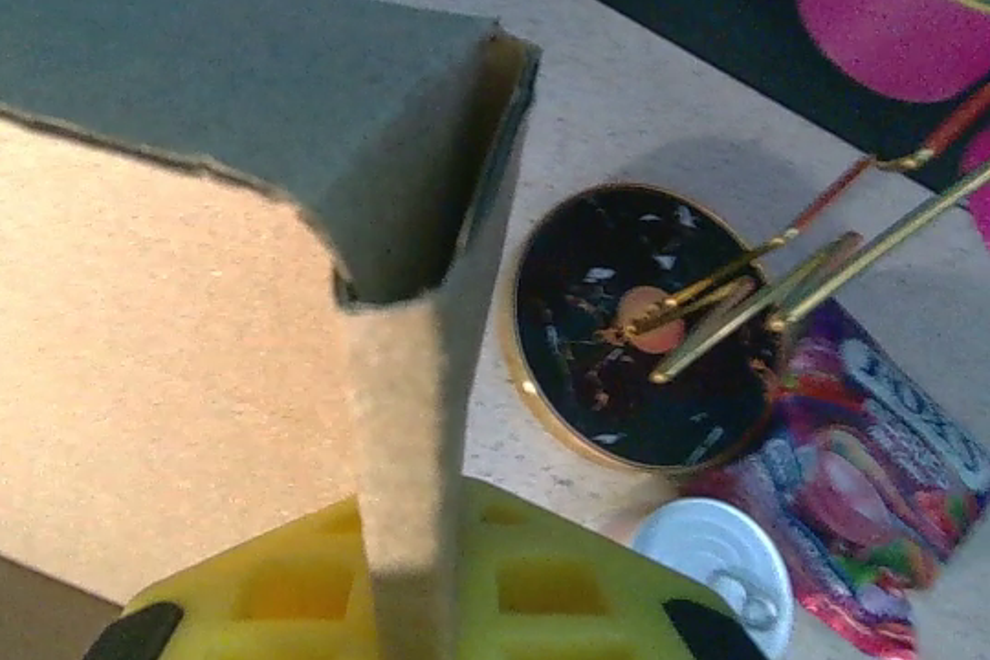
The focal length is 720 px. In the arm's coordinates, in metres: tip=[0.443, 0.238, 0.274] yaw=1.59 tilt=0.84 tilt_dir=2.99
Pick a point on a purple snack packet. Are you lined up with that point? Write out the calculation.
Purple snack packet: at (864, 479)
Spot straight below the gripper: (311, 529)
Gap right in the picture ≈ 0.266 m
Gap up in the picture ≈ 0.021 m
Picture right, in the arm's axes = (cos(yaw), sin(yaw)) = (cos(1.59), sin(1.59)) = (-0.019, 1.000)
Picture up, in the arm's axes = (-sin(yaw), cos(yaw)) = (-1.000, -0.019)
Move = gap right × picture right + gap up × picture up = 0.266 × (-0.019, 1.000) + 0.021 × (-1.000, -0.019) = (-0.026, 0.266) m
Goal = tip + move = (0.443, 0.238) + (-0.026, 0.266) = (0.417, 0.504) m
Length of the move = √((-0.026)² + 0.266²) = 0.267 m
Lined up (within 0.02 m)? 0.267 ≥ 0.02, so no
